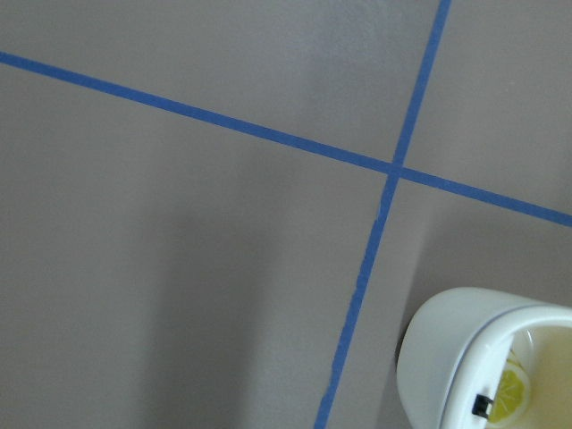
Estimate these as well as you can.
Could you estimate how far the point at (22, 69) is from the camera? 372 millimetres
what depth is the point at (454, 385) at 229 millimetres
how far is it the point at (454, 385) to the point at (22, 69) 426 millimetres
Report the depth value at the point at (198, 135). 367 millimetres
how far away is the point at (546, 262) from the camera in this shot 359 millimetres
